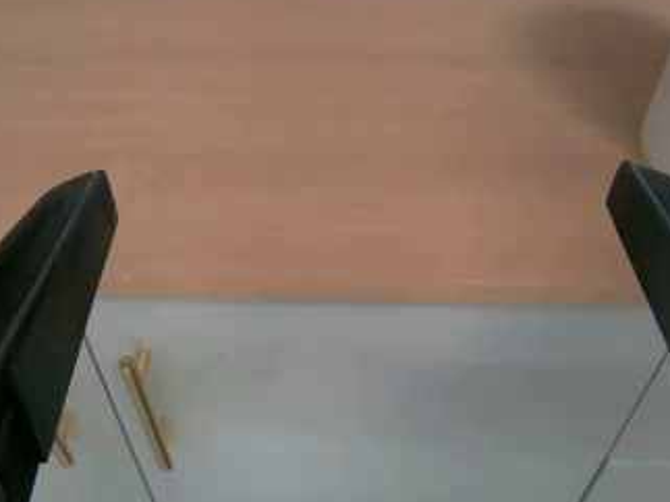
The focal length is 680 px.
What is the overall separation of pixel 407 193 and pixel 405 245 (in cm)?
4.8

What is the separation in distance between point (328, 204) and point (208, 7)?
0.31 m

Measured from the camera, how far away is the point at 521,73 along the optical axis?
0.57m

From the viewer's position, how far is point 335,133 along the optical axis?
0.51 meters

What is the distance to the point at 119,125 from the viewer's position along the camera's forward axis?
0.51m

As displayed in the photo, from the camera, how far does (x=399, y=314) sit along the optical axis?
41.3 centimetres

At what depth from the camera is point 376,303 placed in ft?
1.33

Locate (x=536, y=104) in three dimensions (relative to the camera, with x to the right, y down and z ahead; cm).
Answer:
(16.0, -11.7, 53.9)

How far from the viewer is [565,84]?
56.1 centimetres

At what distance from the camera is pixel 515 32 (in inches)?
24.46

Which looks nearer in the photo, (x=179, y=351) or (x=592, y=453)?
(x=179, y=351)

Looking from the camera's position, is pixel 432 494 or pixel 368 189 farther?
pixel 432 494

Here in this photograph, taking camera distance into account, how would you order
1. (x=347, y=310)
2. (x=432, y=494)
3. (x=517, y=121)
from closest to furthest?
(x=347, y=310) → (x=517, y=121) → (x=432, y=494)

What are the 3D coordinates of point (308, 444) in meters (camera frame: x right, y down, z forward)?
(-0.023, 0.164, 0.580)

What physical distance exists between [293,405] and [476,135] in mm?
247

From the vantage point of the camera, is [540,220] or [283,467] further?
[283,467]

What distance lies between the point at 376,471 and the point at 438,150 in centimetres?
30.5

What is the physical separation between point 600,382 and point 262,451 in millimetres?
283

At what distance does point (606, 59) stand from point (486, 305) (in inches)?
12.17

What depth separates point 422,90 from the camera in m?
0.55

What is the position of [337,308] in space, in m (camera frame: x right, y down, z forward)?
(0.001, 0.034, 0.406)

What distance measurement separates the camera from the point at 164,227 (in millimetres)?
435

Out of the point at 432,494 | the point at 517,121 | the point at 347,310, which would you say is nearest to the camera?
the point at 347,310
